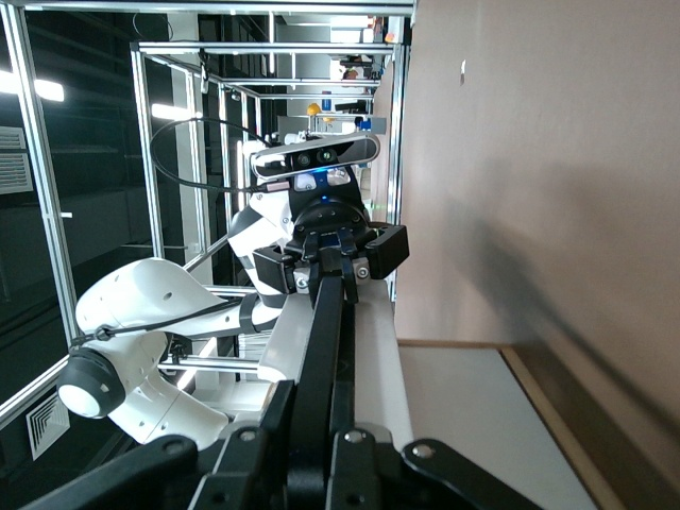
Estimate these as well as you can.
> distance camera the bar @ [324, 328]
~18.9 cm.
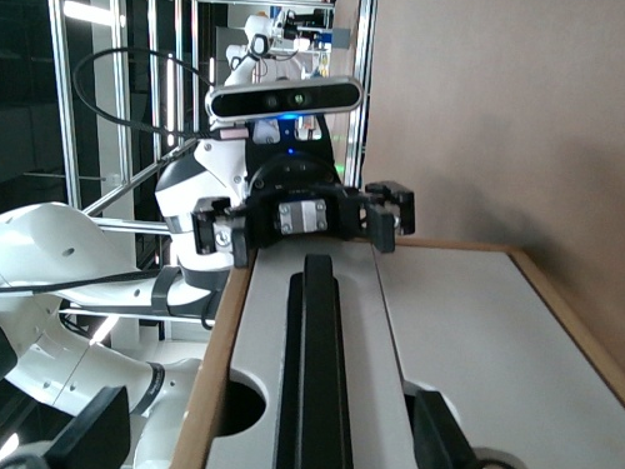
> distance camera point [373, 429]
~18.1 cm.
